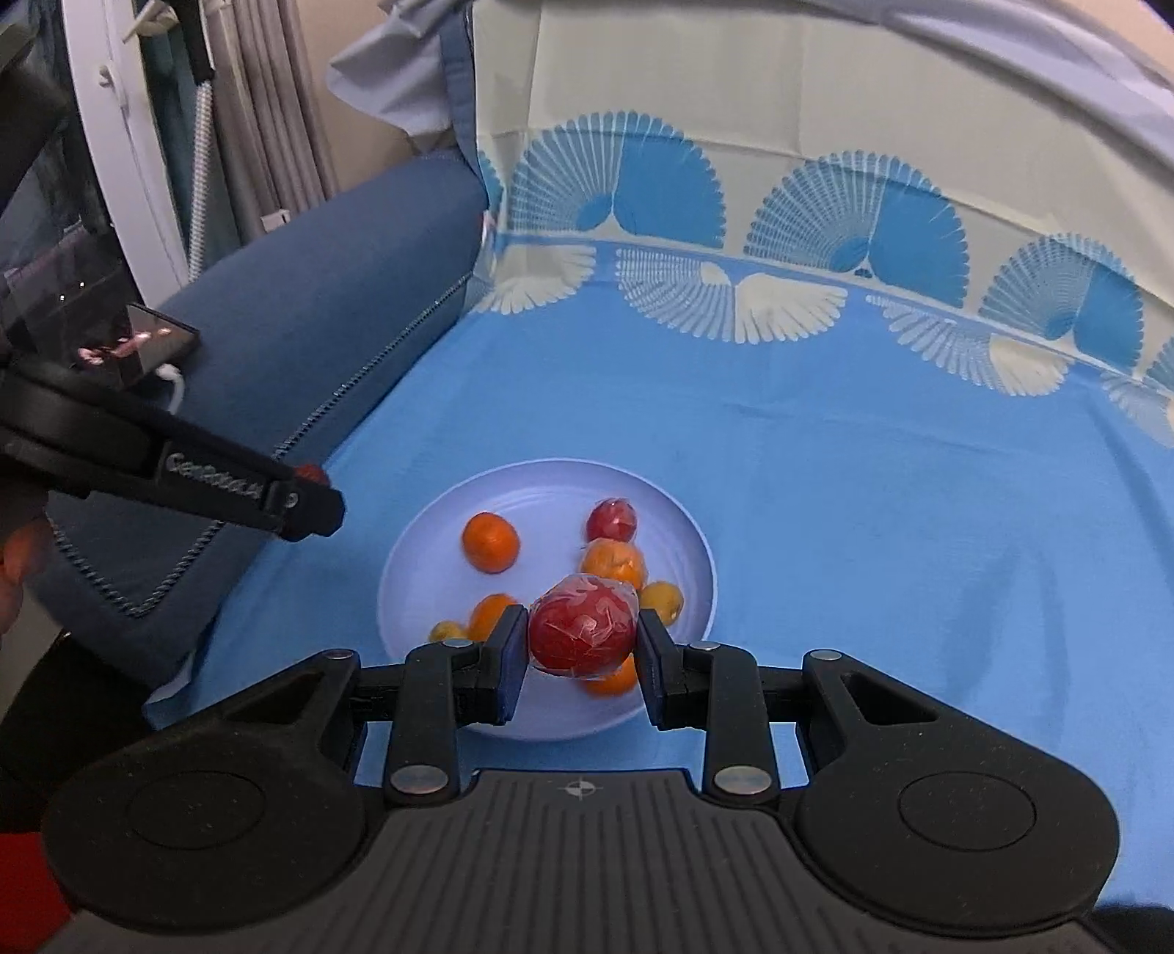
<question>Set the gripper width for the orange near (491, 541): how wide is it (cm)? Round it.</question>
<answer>That'd be about 4 centimeters.</answer>
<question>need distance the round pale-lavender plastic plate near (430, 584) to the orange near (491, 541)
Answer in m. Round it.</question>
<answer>About 0.05 meters, straight-line.</answer>
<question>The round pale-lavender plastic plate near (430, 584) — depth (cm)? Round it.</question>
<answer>Roughly 33 centimeters.</answer>
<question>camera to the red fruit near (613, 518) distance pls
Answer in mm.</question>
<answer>About 339 millimeters.</answer>
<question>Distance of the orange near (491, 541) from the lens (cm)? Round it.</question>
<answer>Close to 32 centimeters.</answer>
